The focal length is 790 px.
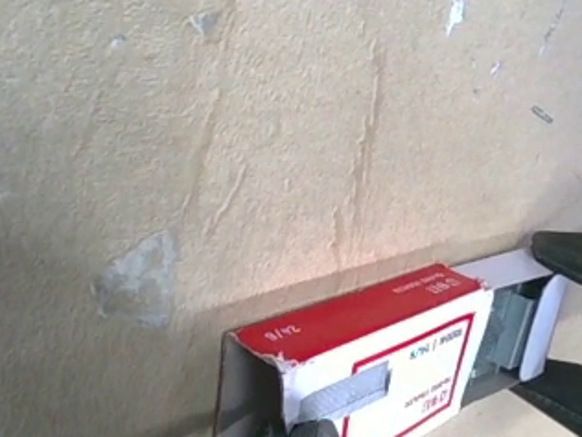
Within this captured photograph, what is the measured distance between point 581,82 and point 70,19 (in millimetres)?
152

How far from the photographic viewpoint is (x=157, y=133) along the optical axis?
4.82 inches

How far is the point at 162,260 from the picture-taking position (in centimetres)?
13.1

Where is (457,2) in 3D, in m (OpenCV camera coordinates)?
(0.034, -0.043, 0.164)

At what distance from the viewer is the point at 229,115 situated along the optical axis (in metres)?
0.131

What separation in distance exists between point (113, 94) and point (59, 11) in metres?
0.014

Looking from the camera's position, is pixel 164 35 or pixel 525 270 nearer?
pixel 164 35

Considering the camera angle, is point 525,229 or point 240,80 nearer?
point 240,80

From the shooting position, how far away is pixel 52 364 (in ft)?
0.401

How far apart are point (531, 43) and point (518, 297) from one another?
0.211 ft

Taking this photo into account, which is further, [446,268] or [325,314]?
[446,268]

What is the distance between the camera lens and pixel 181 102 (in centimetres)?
12.4

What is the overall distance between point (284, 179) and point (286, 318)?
1.10 inches

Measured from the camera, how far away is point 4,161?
0.107 metres

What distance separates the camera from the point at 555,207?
0.229 metres

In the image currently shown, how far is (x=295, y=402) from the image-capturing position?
0.142 m

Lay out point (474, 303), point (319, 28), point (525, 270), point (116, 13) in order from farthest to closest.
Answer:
point (525, 270) → point (474, 303) → point (319, 28) → point (116, 13)

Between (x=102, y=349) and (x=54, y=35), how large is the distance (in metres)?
0.049

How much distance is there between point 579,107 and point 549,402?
0.269 ft

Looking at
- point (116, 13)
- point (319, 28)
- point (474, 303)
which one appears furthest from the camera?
point (474, 303)

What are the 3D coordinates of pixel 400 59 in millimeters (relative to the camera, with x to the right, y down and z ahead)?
(22, -30, 157)

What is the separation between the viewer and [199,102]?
126 millimetres

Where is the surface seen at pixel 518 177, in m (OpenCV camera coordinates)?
(0.060, -0.010, 0.206)
